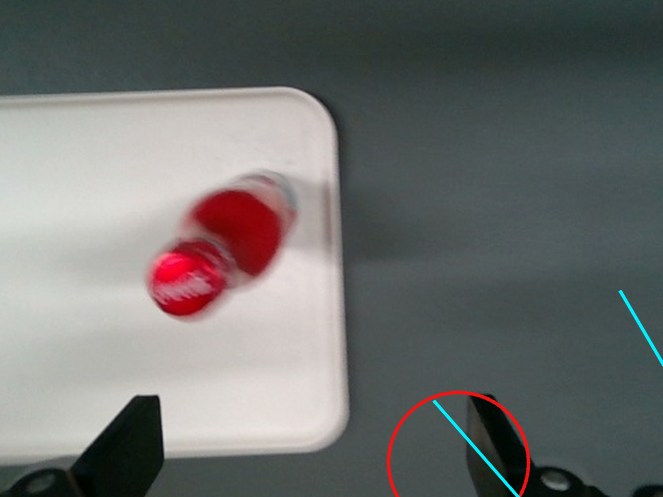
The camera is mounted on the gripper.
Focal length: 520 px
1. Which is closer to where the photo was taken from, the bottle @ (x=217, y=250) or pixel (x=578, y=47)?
The bottle @ (x=217, y=250)
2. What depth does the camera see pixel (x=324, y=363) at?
39 centimetres
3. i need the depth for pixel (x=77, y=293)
38 centimetres
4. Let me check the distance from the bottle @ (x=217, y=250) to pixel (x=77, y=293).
20 centimetres
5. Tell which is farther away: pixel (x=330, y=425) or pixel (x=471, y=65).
Pixel (x=330, y=425)
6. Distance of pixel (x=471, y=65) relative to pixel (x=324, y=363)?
24 centimetres
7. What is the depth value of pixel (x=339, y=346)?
38 centimetres
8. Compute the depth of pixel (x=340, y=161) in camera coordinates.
36 centimetres
